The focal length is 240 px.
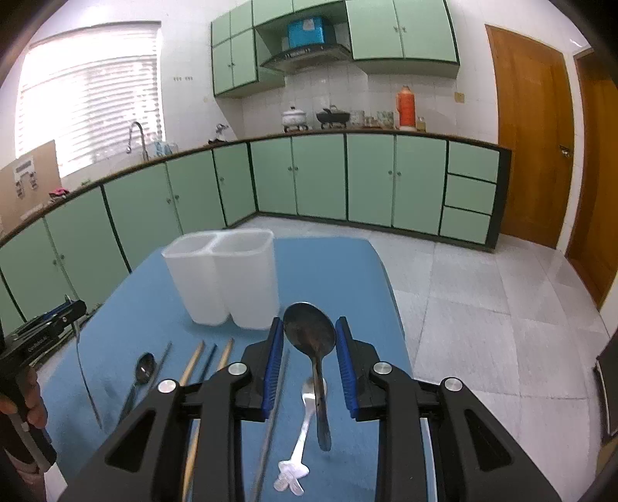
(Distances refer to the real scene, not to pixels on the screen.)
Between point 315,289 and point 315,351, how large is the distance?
0.277 meters

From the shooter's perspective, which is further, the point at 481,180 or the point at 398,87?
the point at 398,87

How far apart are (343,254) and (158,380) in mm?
406

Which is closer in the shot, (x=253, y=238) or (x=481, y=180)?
(x=253, y=238)

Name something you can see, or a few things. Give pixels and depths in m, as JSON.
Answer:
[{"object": "small spoon", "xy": [142, 370], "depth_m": 0.232}, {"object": "blue mat", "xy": [328, 270], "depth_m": 0.441}]

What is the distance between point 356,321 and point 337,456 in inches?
7.49

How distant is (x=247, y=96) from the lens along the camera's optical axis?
2.251 m

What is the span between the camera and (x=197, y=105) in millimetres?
1844

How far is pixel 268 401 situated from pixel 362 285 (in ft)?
1.131

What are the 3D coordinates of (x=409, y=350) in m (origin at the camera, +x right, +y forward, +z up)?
(0.400, 0.845, -0.350)

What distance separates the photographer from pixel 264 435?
0.617ft

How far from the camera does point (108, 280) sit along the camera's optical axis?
111.8 centimetres

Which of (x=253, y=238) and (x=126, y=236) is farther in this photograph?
(x=126, y=236)

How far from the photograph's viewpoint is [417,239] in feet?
5.425

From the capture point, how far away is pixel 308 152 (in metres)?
1.746

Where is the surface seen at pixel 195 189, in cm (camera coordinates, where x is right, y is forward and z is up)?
(-85.8, 159.0, 55.6)

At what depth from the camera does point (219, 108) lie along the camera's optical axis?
2089 millimetres

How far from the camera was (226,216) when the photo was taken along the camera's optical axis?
196.2 cm
